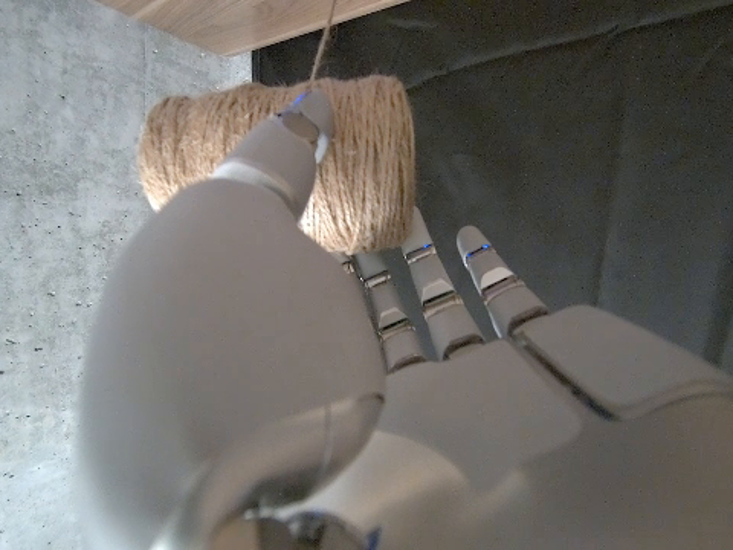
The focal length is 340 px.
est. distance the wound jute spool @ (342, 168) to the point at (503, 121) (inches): 13
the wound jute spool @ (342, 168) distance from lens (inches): 5
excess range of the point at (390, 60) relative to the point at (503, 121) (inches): 4
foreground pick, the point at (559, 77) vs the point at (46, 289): point at (559, 77)
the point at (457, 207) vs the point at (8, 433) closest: point at (457, 207)
